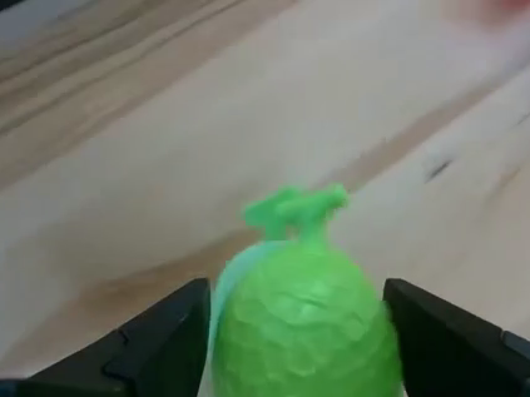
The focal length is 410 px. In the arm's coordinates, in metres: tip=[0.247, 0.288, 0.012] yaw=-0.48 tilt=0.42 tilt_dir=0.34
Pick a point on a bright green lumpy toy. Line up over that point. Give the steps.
Bright green lumpy toy: at (296, 345)
Spot straight below the gripper: (306, 300)
Offset right in the picture: about -0.010 m
Offset up in the picture: about -0.004 m
Picture right, in the arm's axes = (cos(yaw), sin(yaw)) = (cos(-0.48), sin(-0.48)) = (0.887, -0.462)
Picture up, in the arm's axes = (-sin(yaw), cos(yaw)) = (0.462, 0.887)
Move = offset right * picture right + offset up * picture up = -0.010 * (0.887, -0.462) + (-0.004) * (0.462, 0.887) = (-0.011, 0.001) m
New position = tip + move = (0.247, 0.288) + (-0.011, 0.001) = (0.236, 0.289) m
Distance to move = sqrt((-0.011)^2 + 0.001^2) = 0.011 m
Lined up before the move (within 0.02 m)? 0.011 < 0.02, so yes
